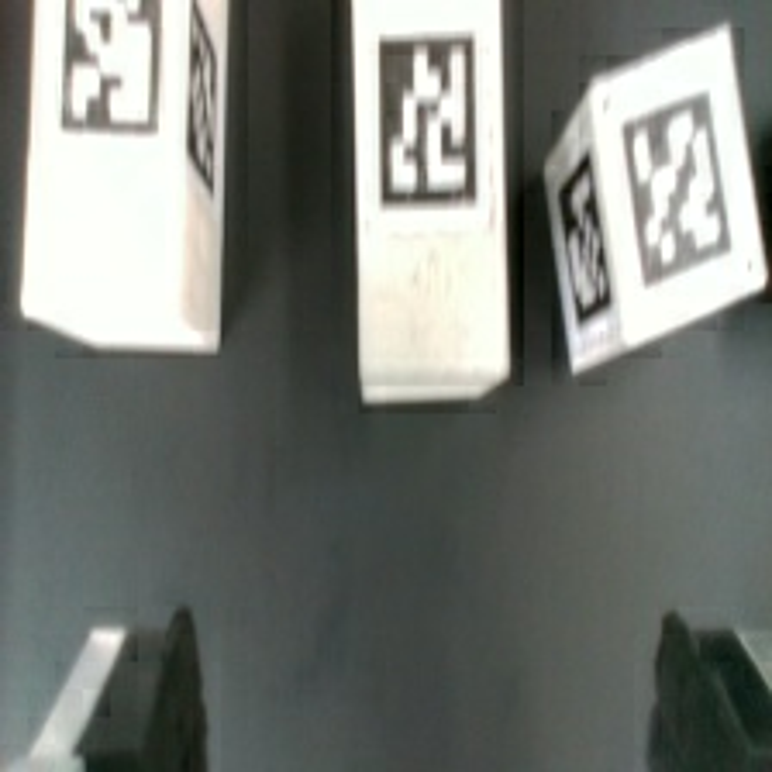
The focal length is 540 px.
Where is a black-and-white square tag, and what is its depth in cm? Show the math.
Location: (112, 46)
Opposite edges: (63, 67), (156, 67)
Apparent size = 156 - 63 = 93 px
Physical size ≈ 1.7 cm
Distance from the camera = focal length × physical size / apparent size = 540 × 1.7 / 93 = 9.9 cm
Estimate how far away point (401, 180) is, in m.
0.104
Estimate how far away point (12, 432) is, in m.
0.136
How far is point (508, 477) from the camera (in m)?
0.140
